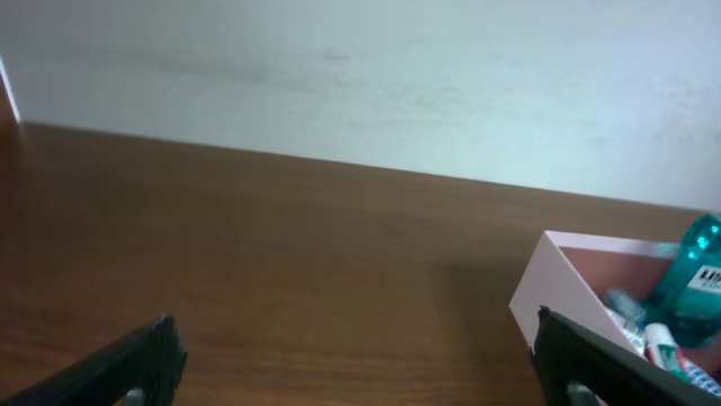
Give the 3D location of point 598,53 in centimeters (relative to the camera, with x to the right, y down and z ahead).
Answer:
(35.1, -22.2, 53.6)

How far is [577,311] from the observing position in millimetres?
264

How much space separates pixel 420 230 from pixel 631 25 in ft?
1.395

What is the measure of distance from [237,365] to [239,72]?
1.453 ft

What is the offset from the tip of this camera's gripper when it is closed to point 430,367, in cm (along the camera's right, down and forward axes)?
(5.7, 9.8, 20.0)

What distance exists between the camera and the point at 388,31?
0.529 meters

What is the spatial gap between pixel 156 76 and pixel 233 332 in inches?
18.03

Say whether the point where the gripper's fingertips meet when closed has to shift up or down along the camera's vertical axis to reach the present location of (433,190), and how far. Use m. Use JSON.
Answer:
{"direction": "up", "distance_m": 0.056}

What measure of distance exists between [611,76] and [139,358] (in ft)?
2.223

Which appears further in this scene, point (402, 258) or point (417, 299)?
point (402, 258)

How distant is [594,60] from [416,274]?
0.435m

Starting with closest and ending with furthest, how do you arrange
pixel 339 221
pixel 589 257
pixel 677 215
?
pixel 589 257
pixel 339 221
pixel 677 215

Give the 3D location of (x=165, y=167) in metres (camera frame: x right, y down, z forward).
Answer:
(-0.286, -0.053, 0.529)

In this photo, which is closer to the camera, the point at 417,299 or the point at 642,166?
the point at 417,299

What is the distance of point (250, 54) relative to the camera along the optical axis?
1.798ft

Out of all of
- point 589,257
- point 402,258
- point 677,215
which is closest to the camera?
point 589,257

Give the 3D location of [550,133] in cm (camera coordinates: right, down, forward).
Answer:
(30.9, -11.5, 59.7)

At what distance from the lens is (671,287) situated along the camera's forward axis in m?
0.329

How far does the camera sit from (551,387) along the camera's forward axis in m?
0.088

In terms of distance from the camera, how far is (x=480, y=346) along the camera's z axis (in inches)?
12.62

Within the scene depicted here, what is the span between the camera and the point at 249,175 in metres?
0.543

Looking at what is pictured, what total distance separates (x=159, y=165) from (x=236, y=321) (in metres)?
0.334

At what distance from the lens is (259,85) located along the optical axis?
0.569 metres

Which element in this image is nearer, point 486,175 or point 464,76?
point 464,76

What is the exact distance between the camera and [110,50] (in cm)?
54.9

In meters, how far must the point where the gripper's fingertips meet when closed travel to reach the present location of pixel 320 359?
0.214

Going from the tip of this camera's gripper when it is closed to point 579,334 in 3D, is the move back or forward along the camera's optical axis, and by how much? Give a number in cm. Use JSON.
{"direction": "back", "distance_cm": 1.7}
